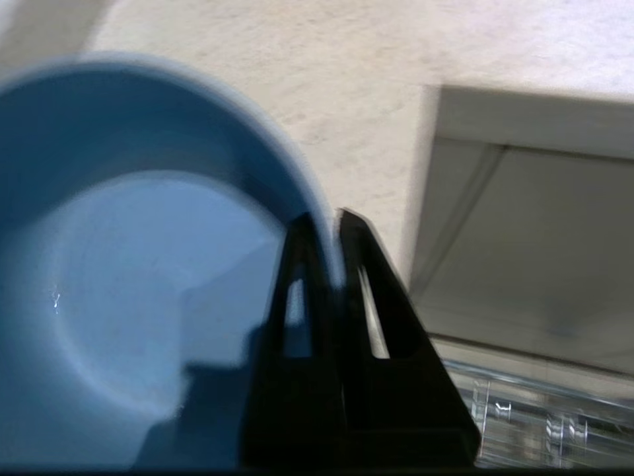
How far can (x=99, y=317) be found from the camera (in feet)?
0.55

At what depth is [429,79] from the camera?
0.21 m

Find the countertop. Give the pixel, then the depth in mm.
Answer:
(371, 73), 214 mm

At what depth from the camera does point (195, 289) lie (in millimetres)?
166

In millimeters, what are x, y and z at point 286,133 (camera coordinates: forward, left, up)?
(207, 15, 50)

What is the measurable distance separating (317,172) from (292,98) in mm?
43

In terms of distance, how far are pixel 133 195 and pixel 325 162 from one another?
0.279ft

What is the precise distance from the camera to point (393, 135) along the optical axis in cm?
20.0

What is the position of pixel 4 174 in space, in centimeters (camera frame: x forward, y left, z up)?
(15.0, 11.5, 2.3)

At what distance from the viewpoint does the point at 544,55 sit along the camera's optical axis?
20.8 cm

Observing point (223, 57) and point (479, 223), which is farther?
point (479, 223)

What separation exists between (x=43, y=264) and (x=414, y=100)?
6.96 inches

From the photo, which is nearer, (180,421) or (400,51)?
(180,421)

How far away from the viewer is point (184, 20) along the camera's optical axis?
0.24 metres

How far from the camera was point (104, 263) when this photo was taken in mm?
169

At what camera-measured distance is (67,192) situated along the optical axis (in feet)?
0.54

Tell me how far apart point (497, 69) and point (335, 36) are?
81mm

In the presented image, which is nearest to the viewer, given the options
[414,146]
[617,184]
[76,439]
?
[76,439]

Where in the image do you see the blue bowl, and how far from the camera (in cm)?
(86, 278), 16.8 cm
